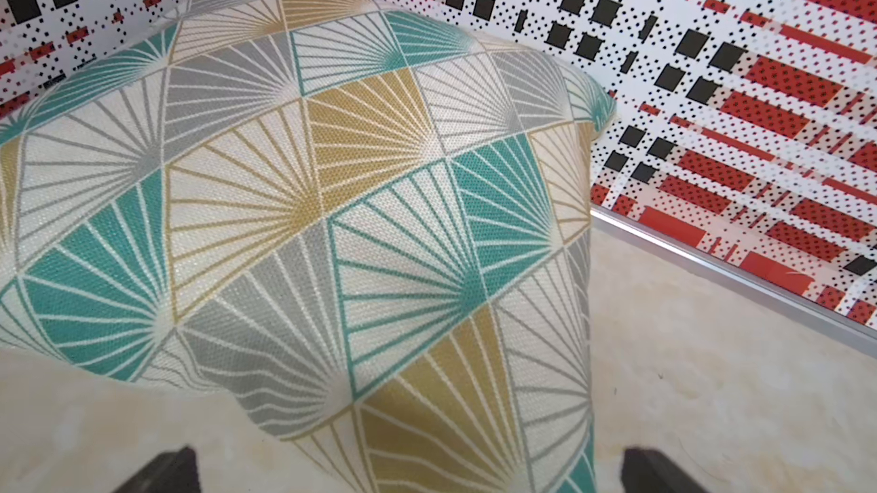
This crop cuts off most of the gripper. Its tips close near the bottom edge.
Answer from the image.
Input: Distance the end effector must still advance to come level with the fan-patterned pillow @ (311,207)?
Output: For the fingertips to be even with the fan-patterned pillow @ (311,207), the arm must advance 12.5 cm.
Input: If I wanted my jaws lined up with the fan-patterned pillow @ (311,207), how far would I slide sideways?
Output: Lining my fingers up with the fan-patterned pillow @ (311,207) takes a sideways move of 4.3 cm to the left.
